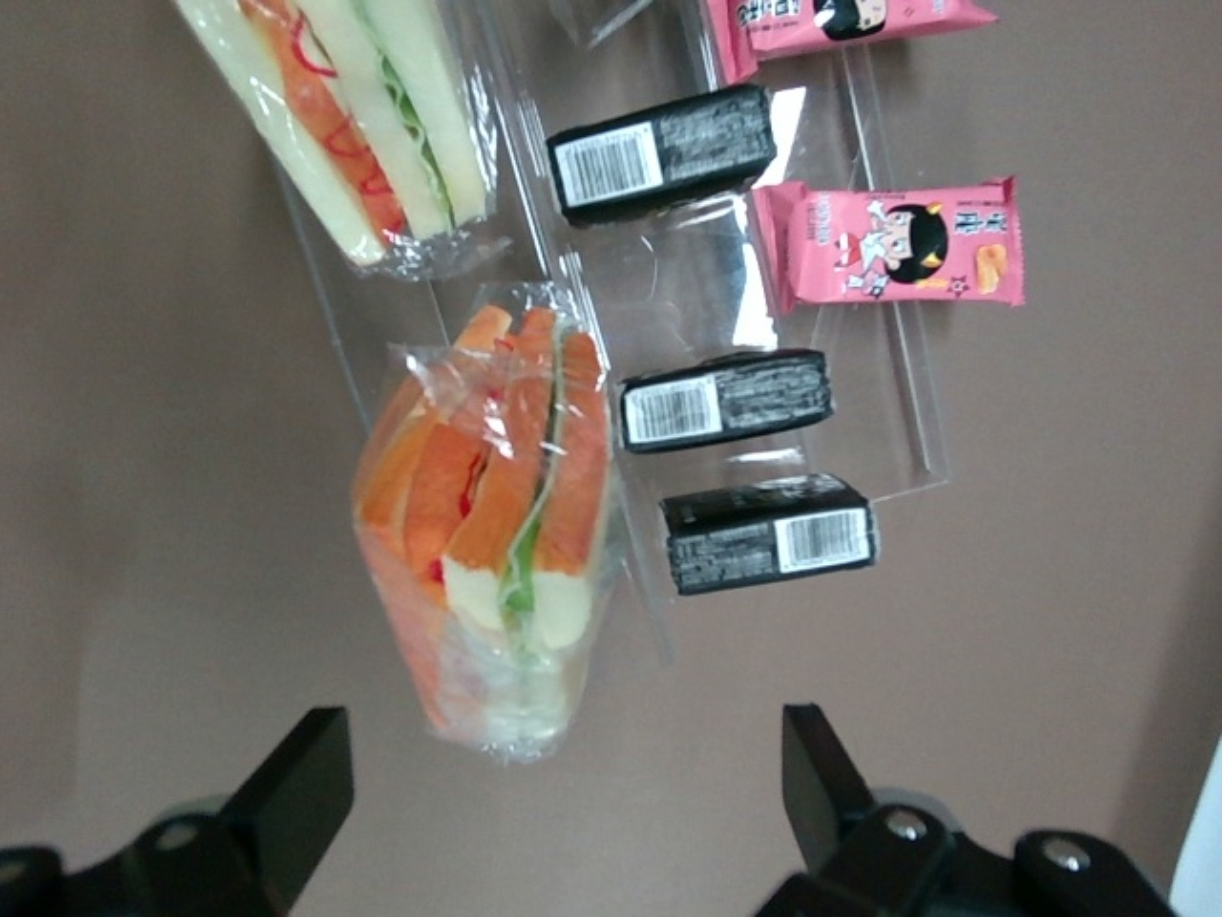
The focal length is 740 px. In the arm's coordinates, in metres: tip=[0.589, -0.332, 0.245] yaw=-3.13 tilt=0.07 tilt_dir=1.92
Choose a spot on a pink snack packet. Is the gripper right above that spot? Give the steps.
Pink snack packet: at (940, 243)
Spot straight below the gripper: (577, 662)
Gap right in the image: about 0.154 m
Gap up in the image: about 0.111 m
Image right, in the arm's axes = (cos(yaw), sin(yaw)) = (cos(-3.13), sin(-3.13)) = (-1.000, -0.012)
Image up, in the arm's axes = (-sin(yaw), cos(yaw)) = (0.012, -1.000)
Move = gap right * image right + gap up * image up = 0.154 * (-1.000, -0.012) + 0.111 * (0.012, -1.000) = (-0.153, -0.113) m
Goal = tip + move = (0.589, -0.332) + (-0.153, -0.113) = (0.436, -0.445) m
Length of the move = sqrt((-0.153)^2 + (-0.113)^2) = 0.190 m
Lined up (within 0.02 m)? 0.190 >= 0.02, so no
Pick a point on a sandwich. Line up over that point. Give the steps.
Sandwich: at (350, 85)
Spot straight below the gripper: (577, 662)
Gap right in the image: about -0.054 m
Gap up in the image: about 0.141 m
Image right, in the arm's axes = (cos(yaw), sin(yaw)) = (cos(-3.13), sin(-3.13)) = (-1.000, -0.012)
Image up, in the arm's axes = (-sin(yaw), cos(yaw)) = (0.012, -1.000)
Move = gap right * image right + gap up * image up = -0.054 * (-1.000, -0.012) + 0.141 * (0.012, -1.000) = (0.056, -0.140) m
Goal = tip + move = (0.589, -0.332) + (0.056, -0.140) = (0.645, -0.472) m
Length of the move = sqrt(0.056^2 + (-0.140)^2) = 0.151 m
Lined up already (within 0.02 m)? 0.151 >= 0.02, so no
